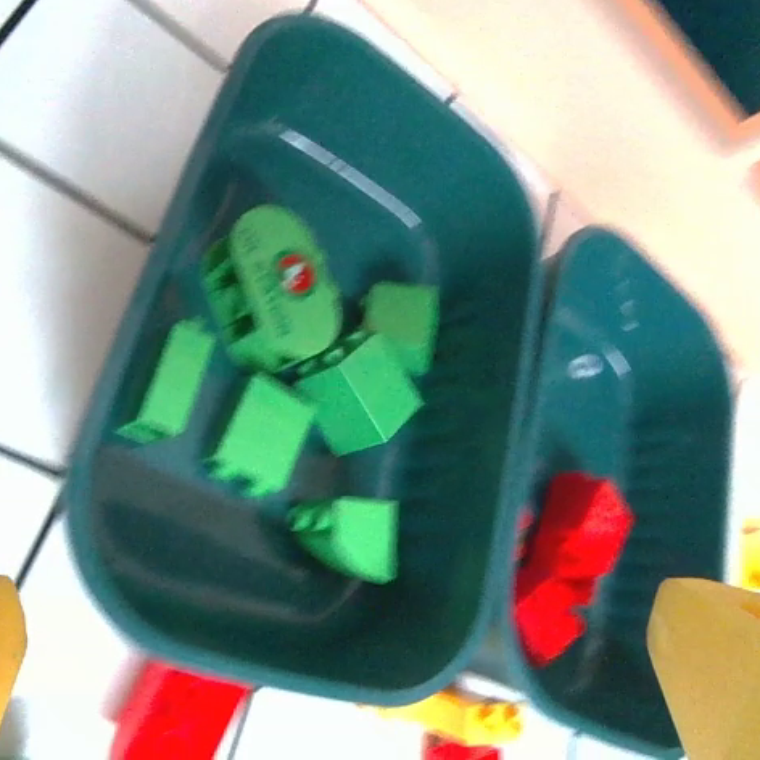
State whether the green lego at 181,366 appears to the right or left of the fingertips in the image. left
Which side of the green lego at 181,366 is the green tub at 321,131 on in the image, left or right? right
Should the green tub at 321,131 go down or up in the frame in order to reach the green lego at 181,366? down
